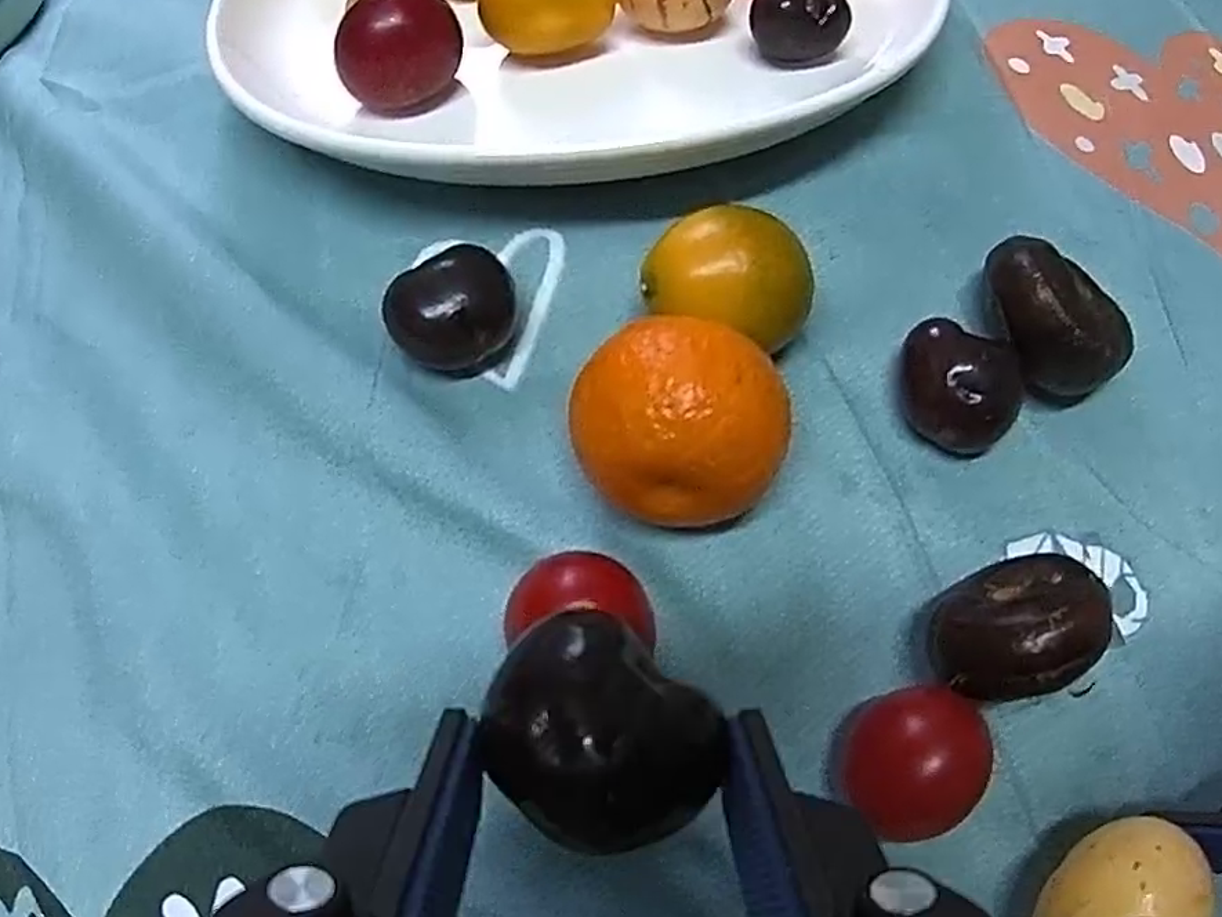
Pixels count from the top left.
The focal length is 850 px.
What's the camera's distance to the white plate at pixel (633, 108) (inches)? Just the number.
9

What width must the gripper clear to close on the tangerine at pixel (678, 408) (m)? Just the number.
0.04

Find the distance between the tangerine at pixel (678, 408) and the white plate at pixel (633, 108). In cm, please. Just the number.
12

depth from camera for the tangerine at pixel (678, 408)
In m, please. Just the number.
0.16

